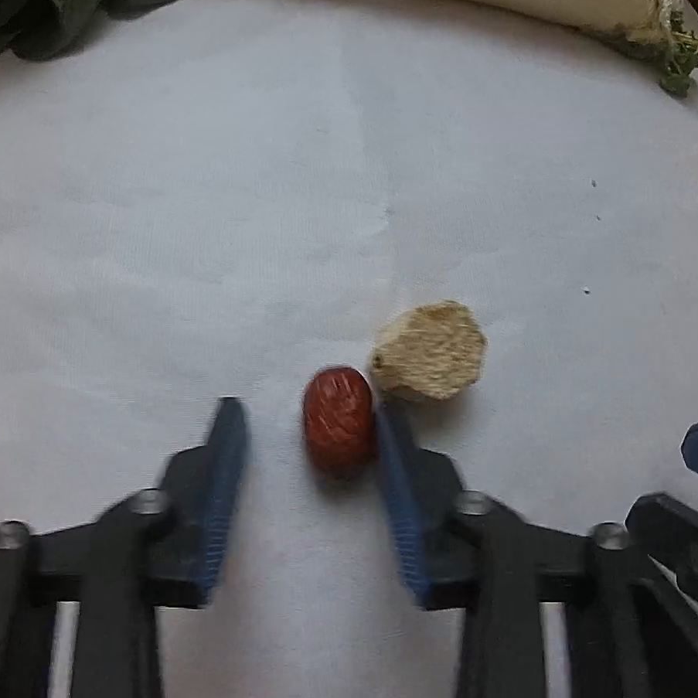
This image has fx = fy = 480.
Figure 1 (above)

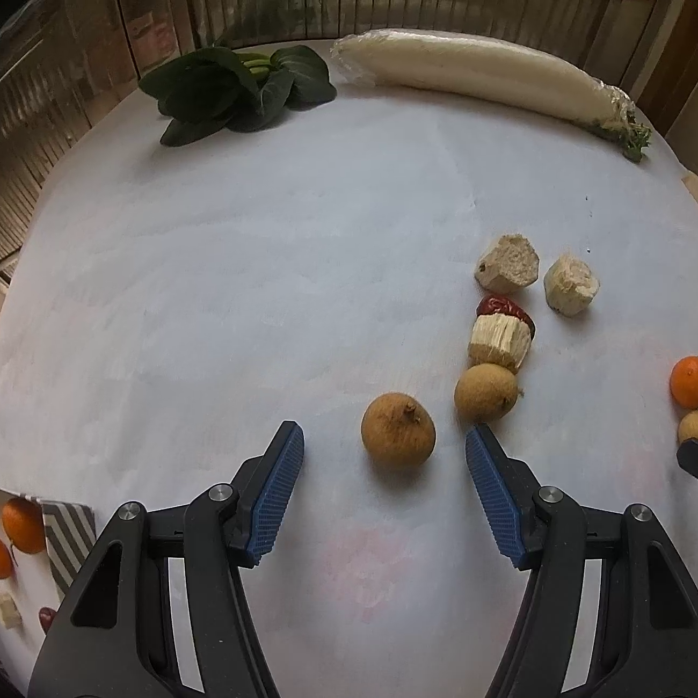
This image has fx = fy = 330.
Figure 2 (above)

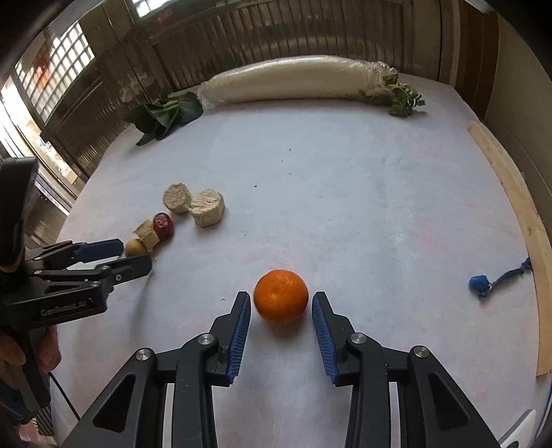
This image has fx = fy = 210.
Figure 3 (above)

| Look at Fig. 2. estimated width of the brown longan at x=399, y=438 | 2.5cm |
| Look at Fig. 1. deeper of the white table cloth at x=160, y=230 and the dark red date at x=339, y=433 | the white table cloth |
